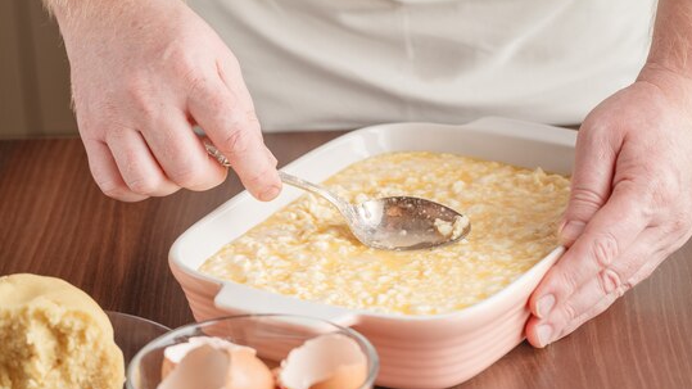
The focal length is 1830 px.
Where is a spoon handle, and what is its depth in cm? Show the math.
Pixel: (293, 182)
Edge pixels: (204, 145), (351, 206)
Apparent size = √((351 − 204)² + (206 − 145)²) = 159 px
Actual size ≈ 10.0 cm
Depth = focal length × actual size / apparent size = 1830 × 10.0 / 159 = 115.1 cm
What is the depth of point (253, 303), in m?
1.029
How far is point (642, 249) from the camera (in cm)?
113.5
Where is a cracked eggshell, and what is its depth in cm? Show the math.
Pixel: (193, 344)
Edge pixels: (162, 358), (252, 348)
Apparent size = √((252 − 162)² + (358 − 348)²) = 91 px
Actual size ≈ 4.7 cm
Depth = focal length × actual size / apparent size = 1830 × 4.7 / 91 = 94.5 cm
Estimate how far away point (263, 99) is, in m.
1.441
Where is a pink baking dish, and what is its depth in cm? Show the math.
Pixel: (389, 333)
Edge pixels: (181, 283), (559, 248)
Apparent size = √((559 − 181)² + (283 − 248)²) = 380 px
Actual size ≈ 21.9 cm
Depth = focal length × actual size / apparent size = 1830 × 21.9 / 380 = 105.5 cm
